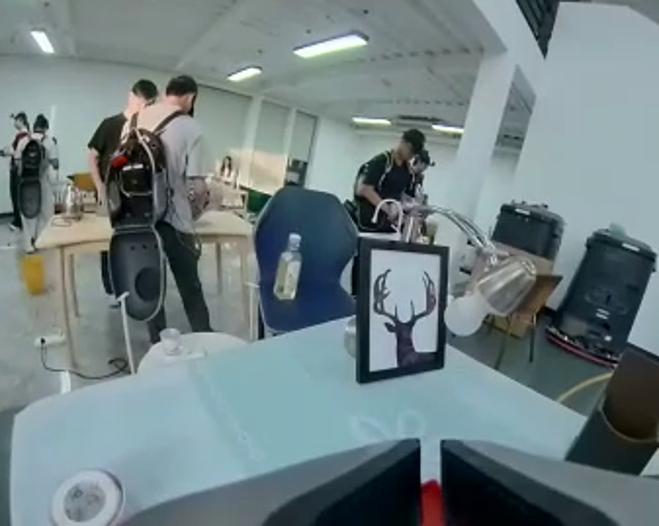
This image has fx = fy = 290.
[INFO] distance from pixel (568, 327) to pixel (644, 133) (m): 1.95
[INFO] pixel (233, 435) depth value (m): 0.29
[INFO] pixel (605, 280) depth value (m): 1.52
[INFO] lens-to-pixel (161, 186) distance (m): 1.42
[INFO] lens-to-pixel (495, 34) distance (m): 1.74
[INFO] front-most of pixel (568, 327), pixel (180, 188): pixel (180, 188)
